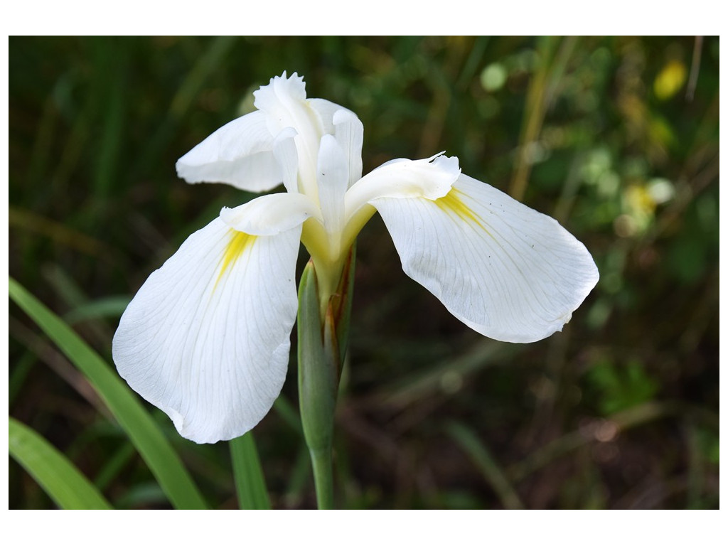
- Before the grasp: does the white petal with veins seen at (x=213, y=332) fit within a 10 centimetres grip aperture?
(1) No
(2) Yes
- (2) Yes
- Before the grasp: does the white iris flower fit within a 20 centimetres grip aperture?
(1) Yes
(2) No
- (1) Yes
- Before the grasp: does the blade of grass seen at (x=116, y=402) fit within a 2 centimetres grip aperture?
(1) Yes
(2) No
- (1) Yes
- What's the actual width across the green bud sheath? A rough figure will do.
- 1 centimetre.
- Work out how long the green bud sheath is.
(1) 7 centimetres
(2) 32 centimetres
(3) 15 centimetres
(4) 67 centimetres
- (1) 7 centimetres
- Which is closer: the blade of grass seen at (x=116, y=402), the white petal with veins seen at (x=213, y=332)?
(1) the blade of grass
(2) the white petal with veins
- (2) the white petal with veins
